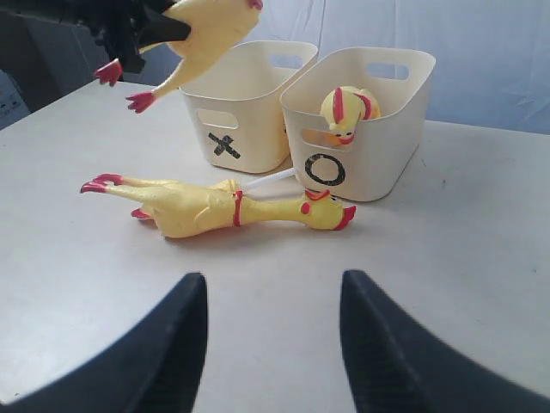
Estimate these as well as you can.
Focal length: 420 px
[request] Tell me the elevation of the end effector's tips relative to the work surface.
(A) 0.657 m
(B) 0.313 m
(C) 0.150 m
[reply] B
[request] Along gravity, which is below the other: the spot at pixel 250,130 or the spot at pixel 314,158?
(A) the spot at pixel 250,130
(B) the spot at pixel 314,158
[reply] B
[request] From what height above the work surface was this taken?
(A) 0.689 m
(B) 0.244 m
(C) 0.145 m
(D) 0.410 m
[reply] D
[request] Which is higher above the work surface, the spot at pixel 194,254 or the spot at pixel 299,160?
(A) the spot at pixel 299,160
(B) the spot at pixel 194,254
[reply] A
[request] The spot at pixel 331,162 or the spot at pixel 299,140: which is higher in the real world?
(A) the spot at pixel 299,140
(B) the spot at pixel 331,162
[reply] A
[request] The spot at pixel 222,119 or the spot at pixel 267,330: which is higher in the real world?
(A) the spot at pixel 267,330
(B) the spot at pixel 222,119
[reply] B
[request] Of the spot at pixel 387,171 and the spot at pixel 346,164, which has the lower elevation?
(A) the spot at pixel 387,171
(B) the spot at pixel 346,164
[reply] A
